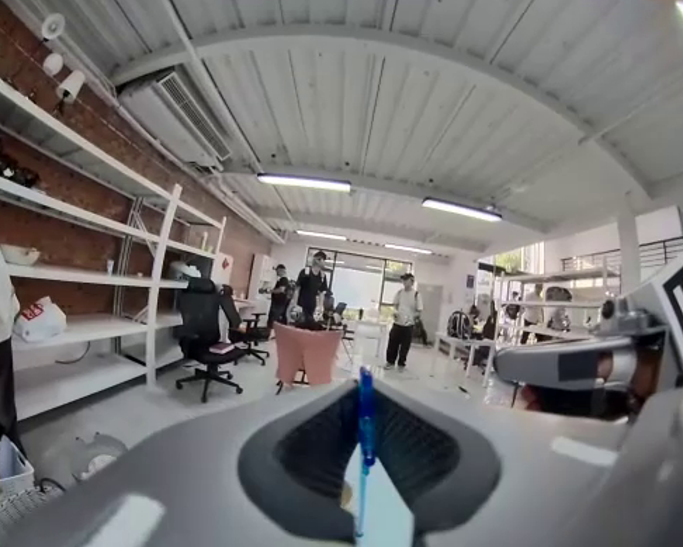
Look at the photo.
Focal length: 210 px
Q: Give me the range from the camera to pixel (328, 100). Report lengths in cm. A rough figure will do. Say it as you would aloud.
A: One hundred sixty-three centimetres.
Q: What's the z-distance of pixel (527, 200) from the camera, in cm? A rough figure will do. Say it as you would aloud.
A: Two hundred thirty-one centimetres.
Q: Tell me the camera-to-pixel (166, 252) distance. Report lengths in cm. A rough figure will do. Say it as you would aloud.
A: Two hundred thirty centimetres.
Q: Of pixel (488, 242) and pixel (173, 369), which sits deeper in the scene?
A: Pixel (488, 242).
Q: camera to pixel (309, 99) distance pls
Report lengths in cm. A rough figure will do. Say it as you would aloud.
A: One hundred sixty-three centimetres.
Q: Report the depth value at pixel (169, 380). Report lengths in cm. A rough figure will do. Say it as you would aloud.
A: One hundred seventy-three centimetres.
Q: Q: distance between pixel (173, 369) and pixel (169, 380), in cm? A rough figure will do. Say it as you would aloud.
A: Thirty centimetres.
